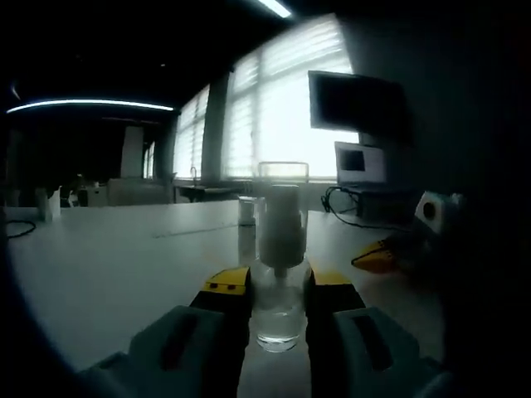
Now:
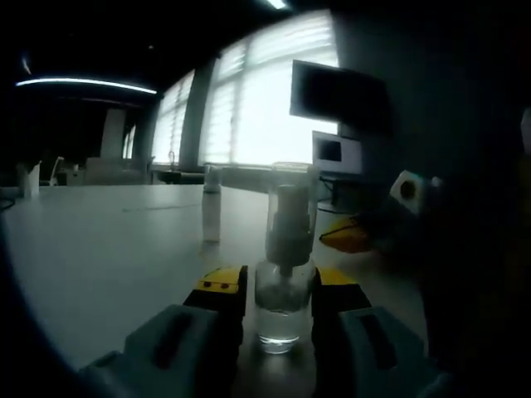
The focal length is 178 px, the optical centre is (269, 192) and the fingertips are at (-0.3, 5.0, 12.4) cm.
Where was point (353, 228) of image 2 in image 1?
[381, 251]
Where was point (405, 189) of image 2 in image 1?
[427, 209]
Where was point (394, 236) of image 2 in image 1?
[418, 256]
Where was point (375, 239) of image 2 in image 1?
[400, 259]
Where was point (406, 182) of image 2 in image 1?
[427, 203]
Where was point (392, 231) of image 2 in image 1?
[416, 252]
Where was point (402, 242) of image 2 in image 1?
[428, 264]
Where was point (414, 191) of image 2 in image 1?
[435, 212]
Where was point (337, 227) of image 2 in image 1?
[367, 251]
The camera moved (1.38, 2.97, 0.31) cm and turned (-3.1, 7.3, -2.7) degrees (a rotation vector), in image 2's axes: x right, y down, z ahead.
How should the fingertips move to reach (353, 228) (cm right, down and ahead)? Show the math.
Same point in image 1: (381, 251)
Lens distortion: too large to triangulate
Depth ≈ 20.5 cm
Right of the camera ≈ 10.6 cm
Down from the camera ≈ 4.6 cm
Offset = (right, down, depth) - fingertips = (10.6, 4.6, 20.5) - (-0.3, 5.0, 12.4) = (10.9, -0.4, 8.1) cm
If I closed now, would that point be between the fingertips? no
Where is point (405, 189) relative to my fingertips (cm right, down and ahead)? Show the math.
Same point in image 1: (427, 209)
Lens distortion: too large to triangulate
Depth ≈ 19.3 cm
Right of the camera ≈ 18.8 cm
Down from the camera ≈ -0.4 cm
Offset = (right, down, depth) - fingertips = (18.8, -0.4, 19.3) - (-0.3, 5.0, 12.4) = (19.1, -5.4, 6.9) cm
If I closed now, would that point be between the fingertips? no
